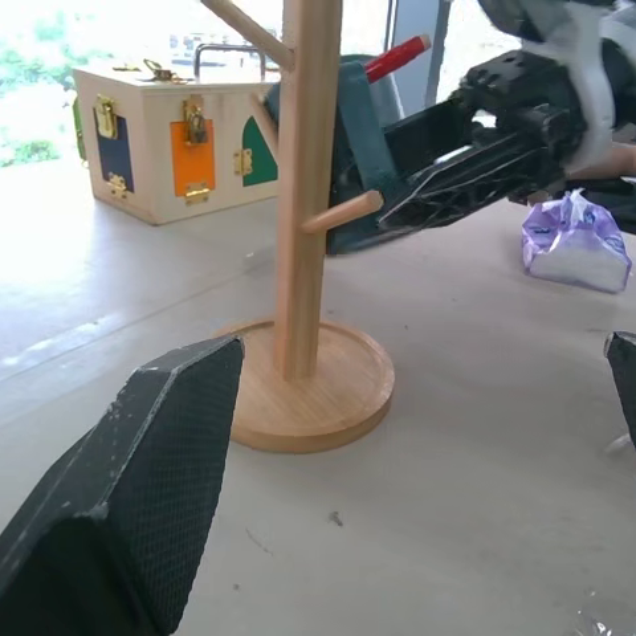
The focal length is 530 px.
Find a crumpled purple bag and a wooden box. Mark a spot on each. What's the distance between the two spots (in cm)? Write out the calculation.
Crumpled purple bag: at (574, 243), depth ≈ 47.8 cm
Wooden box: at (168, 139), depth ≈ 47.7 cm
Offset in the image plane ≈ 38.3 cm
Depth offset = 47.8 - 47.7 = 0.1 cm
Distance = √(offset in the image plane² + depth offset²) = √(38.3² + 0.1²) = 38.3 cm
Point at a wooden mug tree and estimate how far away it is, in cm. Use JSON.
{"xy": [306, 225], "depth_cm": 24.6}
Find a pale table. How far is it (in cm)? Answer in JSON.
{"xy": [486, 439], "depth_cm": 29.1}
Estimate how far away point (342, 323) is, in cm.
38.4
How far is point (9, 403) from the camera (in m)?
0.27
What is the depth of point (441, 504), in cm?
24.5
